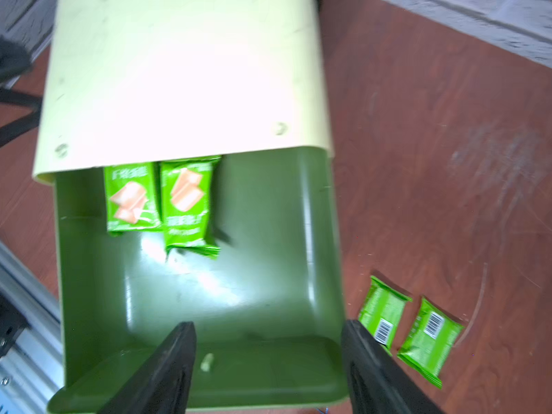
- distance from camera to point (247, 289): 19.0 cm
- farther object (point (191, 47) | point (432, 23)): Point (432, 23)
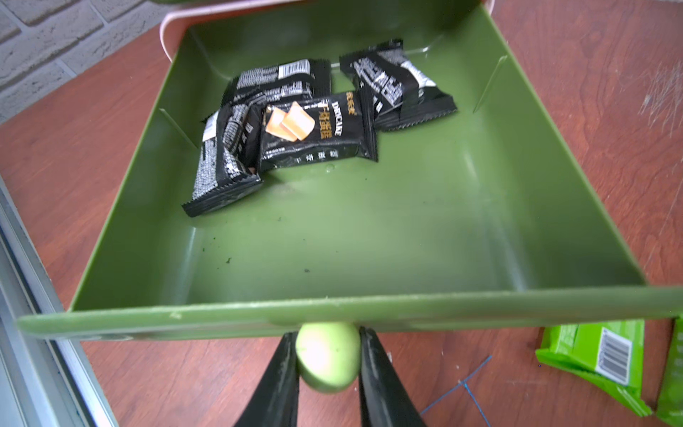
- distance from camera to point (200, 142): 15.9 cm
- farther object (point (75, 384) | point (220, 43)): Point (75, 384)
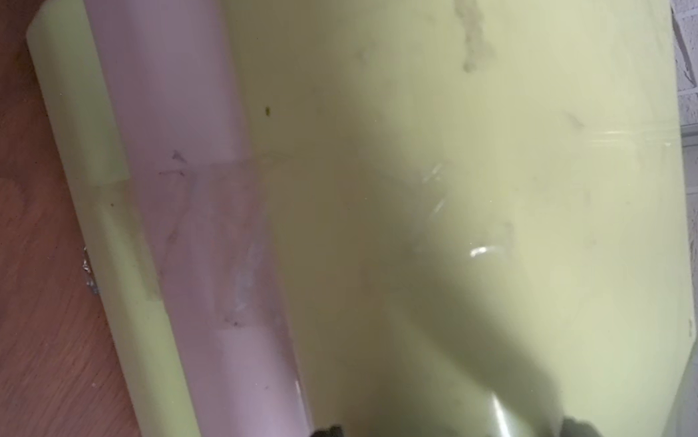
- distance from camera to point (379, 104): 7.7 cm
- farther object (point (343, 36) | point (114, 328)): Point (114, 328)
